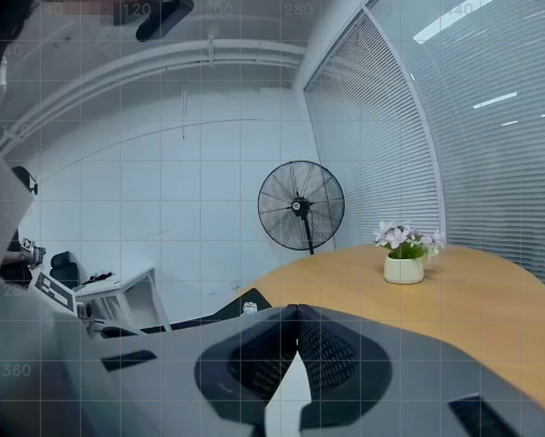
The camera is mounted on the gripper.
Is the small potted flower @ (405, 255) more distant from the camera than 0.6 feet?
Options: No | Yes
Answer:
Yes
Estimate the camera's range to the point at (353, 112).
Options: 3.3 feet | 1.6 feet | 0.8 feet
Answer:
3.3 feet
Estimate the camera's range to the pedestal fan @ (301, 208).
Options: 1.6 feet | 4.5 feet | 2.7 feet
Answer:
4.5 feet
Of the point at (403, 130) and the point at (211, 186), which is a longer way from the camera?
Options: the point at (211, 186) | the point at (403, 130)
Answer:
the point at (211, 186)
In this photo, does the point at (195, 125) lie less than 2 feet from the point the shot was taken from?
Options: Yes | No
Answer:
No
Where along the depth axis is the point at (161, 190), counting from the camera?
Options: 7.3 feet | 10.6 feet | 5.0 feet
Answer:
5.0 feet
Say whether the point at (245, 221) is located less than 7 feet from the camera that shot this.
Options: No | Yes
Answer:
Yes
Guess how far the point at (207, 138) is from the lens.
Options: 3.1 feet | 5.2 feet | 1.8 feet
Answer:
5.2 feet
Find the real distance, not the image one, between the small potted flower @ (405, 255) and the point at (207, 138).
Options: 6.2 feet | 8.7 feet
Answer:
6.2 feet
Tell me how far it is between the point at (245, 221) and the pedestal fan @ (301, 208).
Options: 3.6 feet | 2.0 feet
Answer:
2.0 feet
